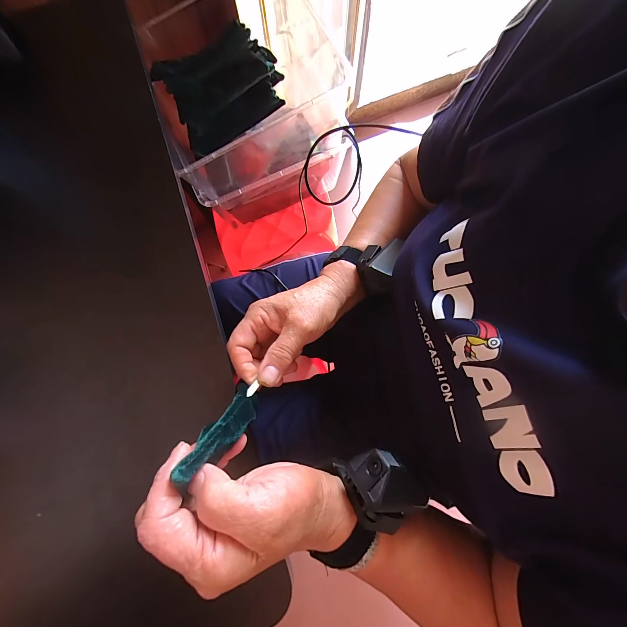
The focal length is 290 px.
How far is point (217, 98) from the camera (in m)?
0.52
